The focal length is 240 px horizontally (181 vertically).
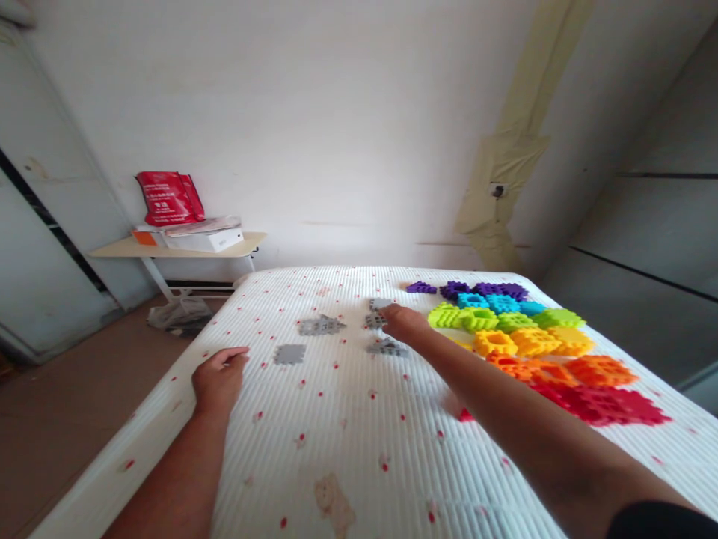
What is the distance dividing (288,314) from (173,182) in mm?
1194

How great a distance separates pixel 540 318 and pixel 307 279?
1.832 feet

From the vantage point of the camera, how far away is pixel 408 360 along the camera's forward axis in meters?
0.432

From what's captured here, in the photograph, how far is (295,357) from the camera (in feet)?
1.402

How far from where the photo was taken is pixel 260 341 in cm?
45.9

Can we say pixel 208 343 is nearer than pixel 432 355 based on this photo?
No

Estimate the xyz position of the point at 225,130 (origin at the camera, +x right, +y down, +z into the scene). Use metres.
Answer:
(-0.761, -1.047, 1.260)

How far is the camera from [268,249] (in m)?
1.476

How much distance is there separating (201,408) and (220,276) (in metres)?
1.486

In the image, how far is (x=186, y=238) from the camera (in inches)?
41.83

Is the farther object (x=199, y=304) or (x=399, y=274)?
(x=199, y=304)

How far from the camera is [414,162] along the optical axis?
4.194 feet

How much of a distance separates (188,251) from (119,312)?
92.9 centimetres

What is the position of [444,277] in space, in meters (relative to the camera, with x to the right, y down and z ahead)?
(0.252, 0.032, 0.726)

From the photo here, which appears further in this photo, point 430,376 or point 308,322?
point 308,322

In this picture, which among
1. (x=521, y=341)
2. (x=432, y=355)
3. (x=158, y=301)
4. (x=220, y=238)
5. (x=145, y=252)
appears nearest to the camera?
(x=432, y=355)

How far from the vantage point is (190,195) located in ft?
3.885

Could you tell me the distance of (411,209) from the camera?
4.551 ft

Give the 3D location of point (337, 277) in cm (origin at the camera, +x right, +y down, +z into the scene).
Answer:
(-6.6, 3.0, 70.6)

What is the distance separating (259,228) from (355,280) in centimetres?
104.8

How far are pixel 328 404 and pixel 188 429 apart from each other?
17.8cm

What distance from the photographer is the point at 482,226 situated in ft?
4.309

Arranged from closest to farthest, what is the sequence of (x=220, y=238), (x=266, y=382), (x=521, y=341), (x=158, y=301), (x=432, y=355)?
(x=432, y=355)
(x=266, y=382)
(x=521, y=341)
(x=220, y=238)
(x=158, y=301)
